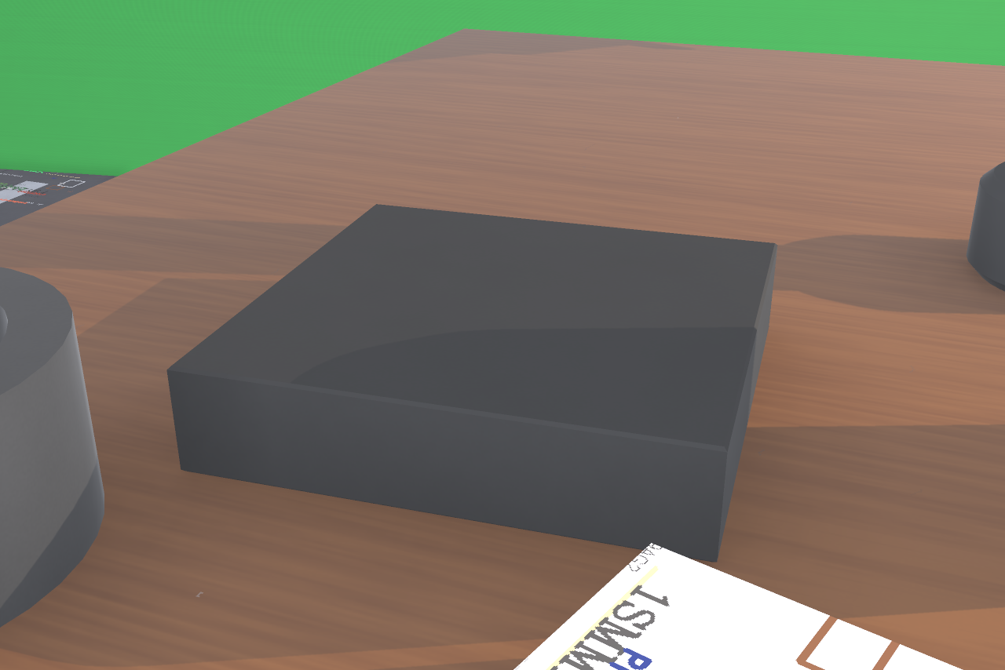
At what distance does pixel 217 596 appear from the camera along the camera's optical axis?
239 millimetres

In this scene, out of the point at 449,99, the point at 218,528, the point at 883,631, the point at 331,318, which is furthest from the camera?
the point at 449,99

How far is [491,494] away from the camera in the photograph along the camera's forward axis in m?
0.259

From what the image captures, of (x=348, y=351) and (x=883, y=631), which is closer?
(x=883, y=631)

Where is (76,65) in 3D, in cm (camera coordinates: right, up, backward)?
(-117.3, 74.3, -314.4)

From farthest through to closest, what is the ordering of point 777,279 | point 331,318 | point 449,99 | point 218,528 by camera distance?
point 449,99, point 777,279, point 331,318, point 218,528

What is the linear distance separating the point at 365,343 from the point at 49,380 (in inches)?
3.05

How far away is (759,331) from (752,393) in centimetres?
1.7

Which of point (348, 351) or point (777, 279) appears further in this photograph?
point (777, 279)

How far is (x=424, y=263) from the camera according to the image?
333mm

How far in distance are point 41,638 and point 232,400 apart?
0.068 m

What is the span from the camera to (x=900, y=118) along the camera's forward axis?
1.977ft

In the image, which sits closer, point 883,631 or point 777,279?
point 883,631

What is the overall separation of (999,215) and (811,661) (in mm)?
246

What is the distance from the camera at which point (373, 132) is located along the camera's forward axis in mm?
578

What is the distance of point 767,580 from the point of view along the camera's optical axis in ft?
0.801

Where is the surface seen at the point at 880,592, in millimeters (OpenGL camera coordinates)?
(80, -54, -240)

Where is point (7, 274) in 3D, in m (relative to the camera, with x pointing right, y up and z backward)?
(-0.119, 0.014, -0.275)

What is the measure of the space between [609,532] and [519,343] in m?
0.055

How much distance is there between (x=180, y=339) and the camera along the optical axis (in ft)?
1.163

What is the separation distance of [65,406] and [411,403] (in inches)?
2.89

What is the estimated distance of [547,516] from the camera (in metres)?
0.257

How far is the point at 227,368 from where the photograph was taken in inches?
10.66
